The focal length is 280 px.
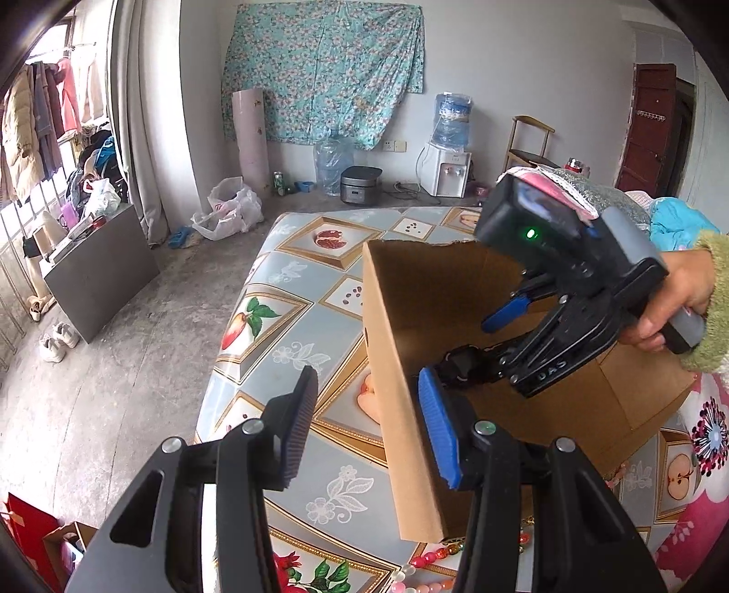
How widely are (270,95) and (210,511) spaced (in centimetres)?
208.7

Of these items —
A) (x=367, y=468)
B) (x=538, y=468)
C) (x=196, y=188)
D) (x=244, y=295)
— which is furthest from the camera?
(x=196, y=188)

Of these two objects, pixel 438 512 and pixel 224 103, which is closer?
pixel 438 512

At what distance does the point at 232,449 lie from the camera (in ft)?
0.214

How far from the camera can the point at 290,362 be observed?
278 mm

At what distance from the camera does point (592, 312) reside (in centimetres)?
11.1

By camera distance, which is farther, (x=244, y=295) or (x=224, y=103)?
(x=224, y=103)

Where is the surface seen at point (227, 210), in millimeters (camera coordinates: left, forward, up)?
(754, 1339, 527)

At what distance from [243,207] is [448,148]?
1.354 m

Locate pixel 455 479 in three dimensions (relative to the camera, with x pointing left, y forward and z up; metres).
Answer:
(-0.025, 0.064, -0.048)

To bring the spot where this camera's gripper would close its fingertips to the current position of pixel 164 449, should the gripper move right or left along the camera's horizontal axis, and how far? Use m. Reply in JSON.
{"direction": "left", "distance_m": 0.061}

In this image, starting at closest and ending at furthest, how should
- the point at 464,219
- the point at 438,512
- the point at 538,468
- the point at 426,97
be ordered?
the point at 538,468, the point at 438,512, the point at 464,219, the point at 426,97

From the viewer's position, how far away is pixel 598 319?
0.104m

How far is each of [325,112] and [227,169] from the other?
79.1 cm

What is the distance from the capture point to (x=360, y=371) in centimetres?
27.4

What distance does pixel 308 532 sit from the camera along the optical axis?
161 millimetres

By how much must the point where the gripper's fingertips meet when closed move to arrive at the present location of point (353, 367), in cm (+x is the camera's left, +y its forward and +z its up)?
(1.1, 14.6, -2.6)

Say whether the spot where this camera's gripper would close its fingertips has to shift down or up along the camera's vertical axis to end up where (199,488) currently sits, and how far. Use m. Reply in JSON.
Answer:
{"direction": "down", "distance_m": 0.019}

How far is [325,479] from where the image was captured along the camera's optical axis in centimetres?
19.5

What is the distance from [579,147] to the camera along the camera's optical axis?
1.677 metres

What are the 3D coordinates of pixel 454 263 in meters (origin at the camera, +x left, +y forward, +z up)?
(-0.086, 0.255, 0.041)

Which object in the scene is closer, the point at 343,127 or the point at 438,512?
the point at 438,512

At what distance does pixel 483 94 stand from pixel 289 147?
4.851 feet

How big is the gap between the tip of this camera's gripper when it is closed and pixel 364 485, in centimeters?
12.5

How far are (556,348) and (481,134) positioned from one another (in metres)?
2.203

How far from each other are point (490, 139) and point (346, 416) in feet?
7.420

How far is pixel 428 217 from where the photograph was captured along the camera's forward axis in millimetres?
527
